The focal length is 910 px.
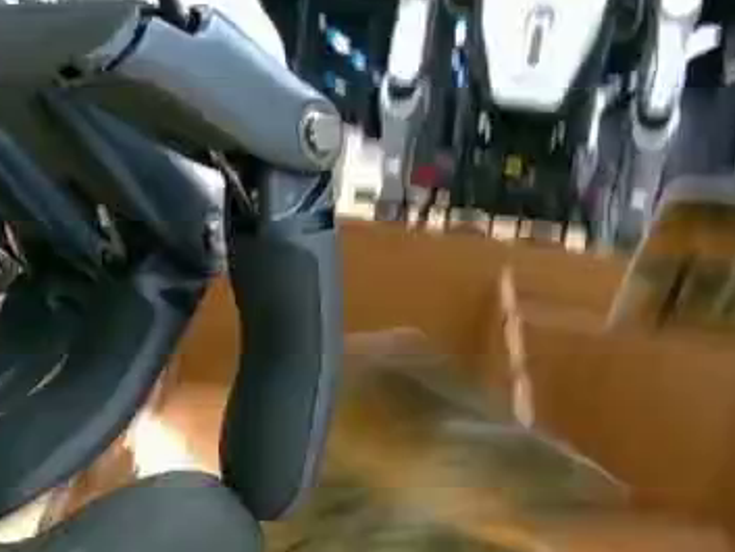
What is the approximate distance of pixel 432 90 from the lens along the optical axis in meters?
2.189

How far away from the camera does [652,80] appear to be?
79.46 inches

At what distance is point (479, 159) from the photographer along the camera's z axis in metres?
2.177

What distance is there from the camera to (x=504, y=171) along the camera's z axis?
2.175 meters
